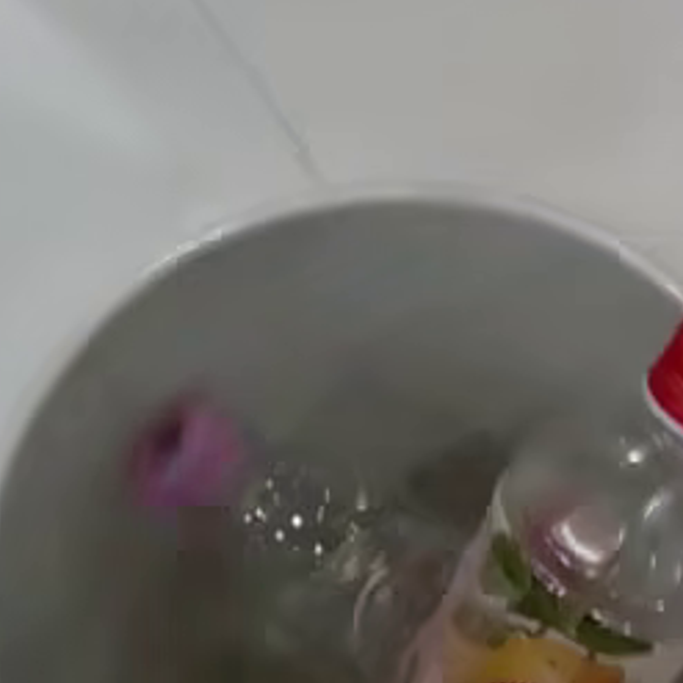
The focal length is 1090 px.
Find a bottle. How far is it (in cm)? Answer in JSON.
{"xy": [579, 587], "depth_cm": 27.3}
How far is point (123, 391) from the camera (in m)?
0.31
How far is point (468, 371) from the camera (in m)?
0.36
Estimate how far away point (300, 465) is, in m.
0.39
